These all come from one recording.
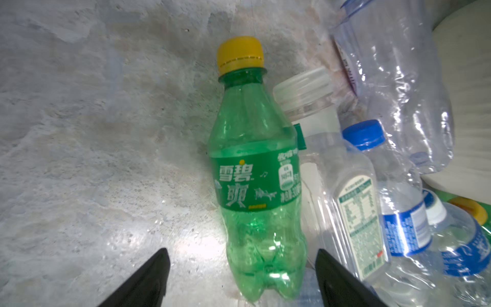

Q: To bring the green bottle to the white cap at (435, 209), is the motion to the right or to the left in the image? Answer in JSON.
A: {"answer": "right"}
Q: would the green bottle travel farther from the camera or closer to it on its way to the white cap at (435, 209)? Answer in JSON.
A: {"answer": "farther"}
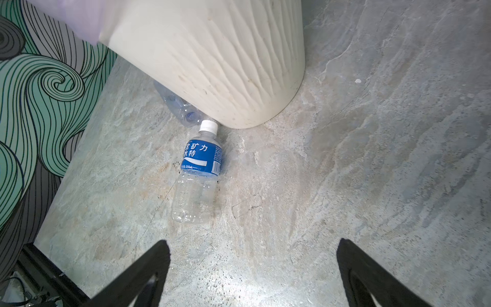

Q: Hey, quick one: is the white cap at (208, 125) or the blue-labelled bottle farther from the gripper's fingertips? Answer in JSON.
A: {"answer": "white cap"}
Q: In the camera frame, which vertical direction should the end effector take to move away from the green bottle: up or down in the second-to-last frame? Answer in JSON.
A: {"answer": "down"}
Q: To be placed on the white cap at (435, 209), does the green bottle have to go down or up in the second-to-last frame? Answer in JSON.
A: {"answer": "down"}
